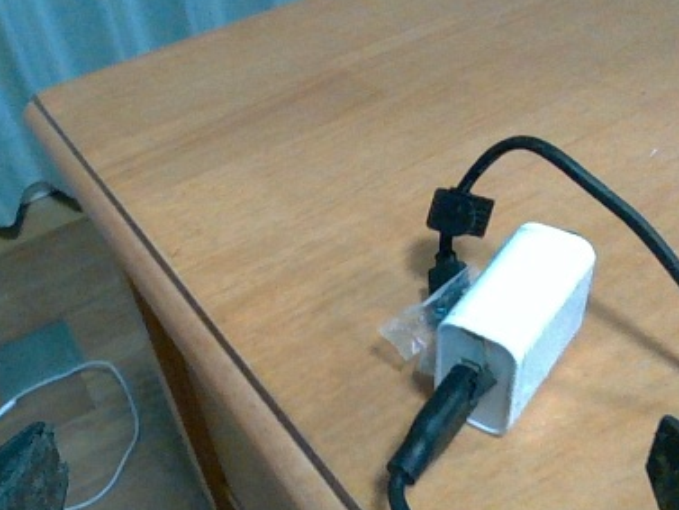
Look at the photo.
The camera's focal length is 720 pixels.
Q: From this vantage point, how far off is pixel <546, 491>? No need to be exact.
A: 7 in
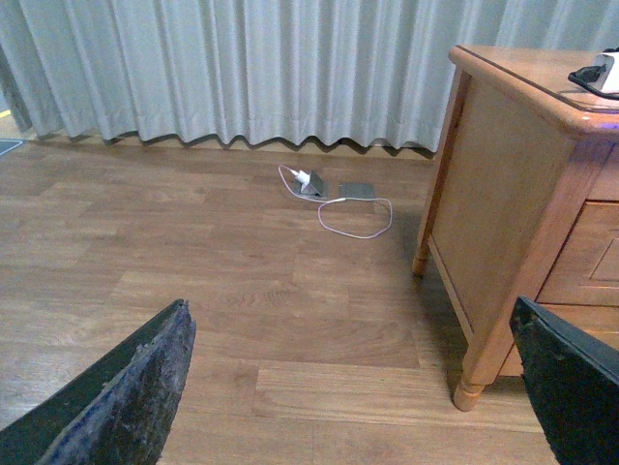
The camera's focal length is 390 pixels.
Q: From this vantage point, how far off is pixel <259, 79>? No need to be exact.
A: 59 in
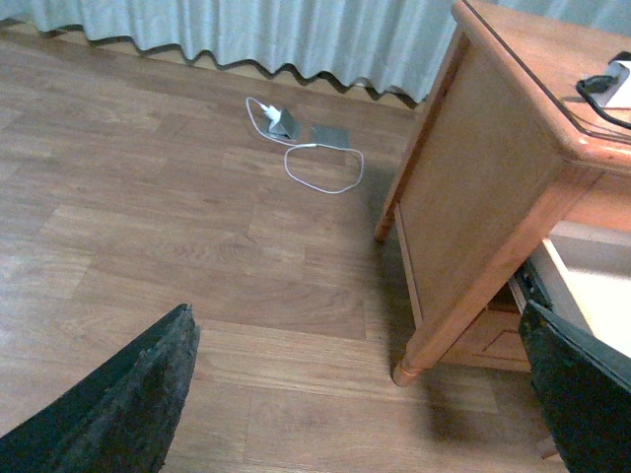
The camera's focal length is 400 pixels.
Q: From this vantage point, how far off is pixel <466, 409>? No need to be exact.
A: 27 in
